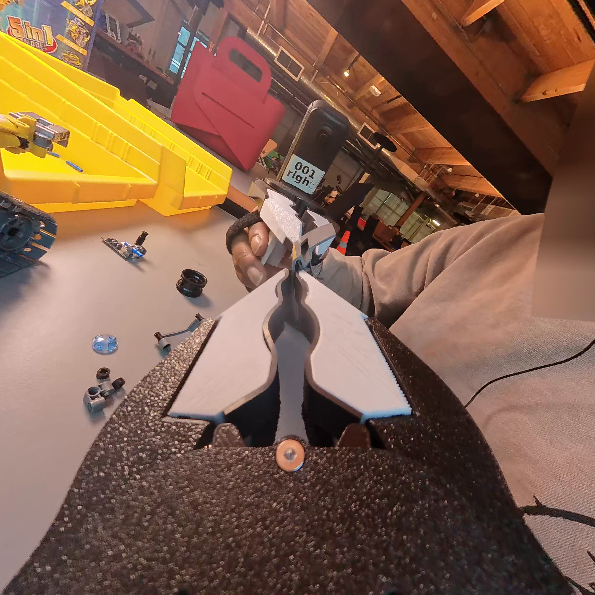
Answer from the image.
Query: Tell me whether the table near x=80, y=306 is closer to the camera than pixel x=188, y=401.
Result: no
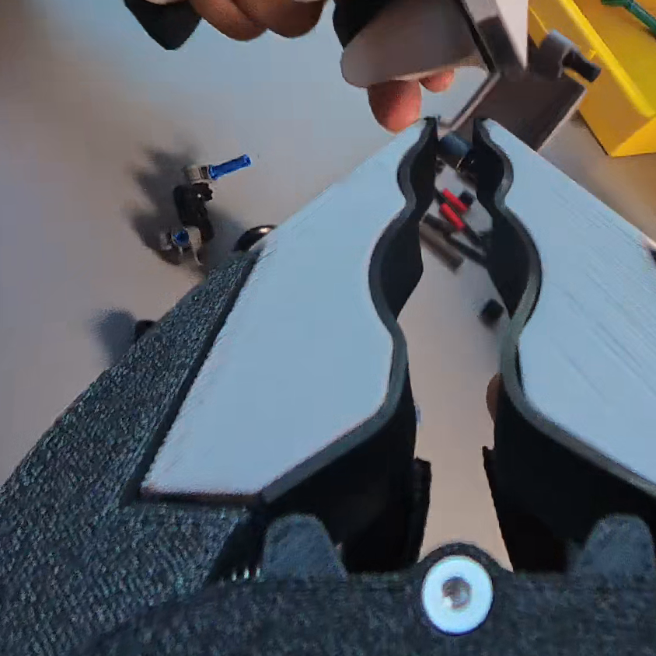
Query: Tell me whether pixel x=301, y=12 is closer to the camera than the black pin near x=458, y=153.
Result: no
